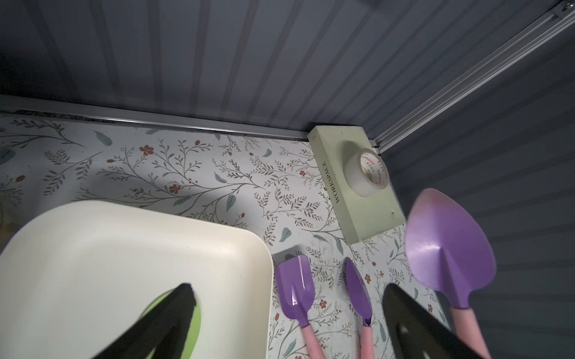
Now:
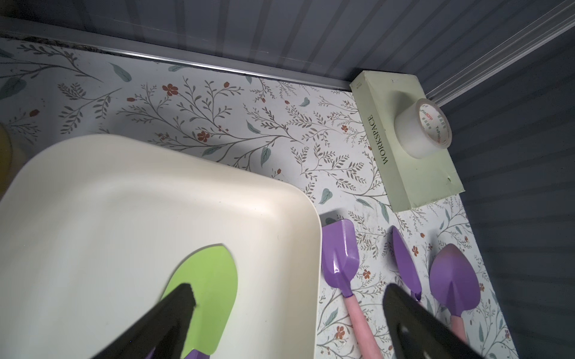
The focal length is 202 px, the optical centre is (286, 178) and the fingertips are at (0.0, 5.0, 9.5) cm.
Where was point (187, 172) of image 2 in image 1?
[157, 226]
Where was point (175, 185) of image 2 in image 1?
[146, 234]
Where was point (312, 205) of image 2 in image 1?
[265, 247]
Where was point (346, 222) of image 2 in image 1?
[302, 258]
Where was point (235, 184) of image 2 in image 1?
[200, 233]
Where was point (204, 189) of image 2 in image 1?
[173, 237]
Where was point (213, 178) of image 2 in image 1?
[181, 229]
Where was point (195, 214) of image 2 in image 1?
[163, 259]
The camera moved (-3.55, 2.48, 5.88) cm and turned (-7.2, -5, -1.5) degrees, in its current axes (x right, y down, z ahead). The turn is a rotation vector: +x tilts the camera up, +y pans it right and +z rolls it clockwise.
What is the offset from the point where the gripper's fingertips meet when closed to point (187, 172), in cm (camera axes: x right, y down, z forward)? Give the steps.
In image 1: (157, 226)
Lens distortion: small, but non-square pixels can throw off triangulation
Depth ≈ 22.4 cm
Right of the camera = (x - centre x) * depth / focal length = (187 - 286) * 22.4 / 202 = -11.0 cm
Down from the camera = (y - centre y) * depth / focal length = (172 - 178) * 22.4 / 202 = -0.7 cm
From the fingertips = (right, down, depth) - fingertips = (-11.0, -0.7, 22.4) - (0.0, 5.0, 9.5) = (-11.0, -5.7, 12.9) cm
Would the fingertips close on that exact spot? no
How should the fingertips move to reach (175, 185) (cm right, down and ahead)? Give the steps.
In image 1: (146, 234)
Lens distortion: small, but non-square pixels can throw off triangulation
Depth ≈ 24.5 cm
Right of the camera ≈ -13.6 cm
Down from the camera ≈ 0.7 cm
From the fingertips = (right, down, depth) - fingertips = (-13.6, 0.7, 24.5) - (0.0, 5.0, 9.5) = (-13.6, -4.3, 15.0) cm
Would the fingertips close on that exact spot? no
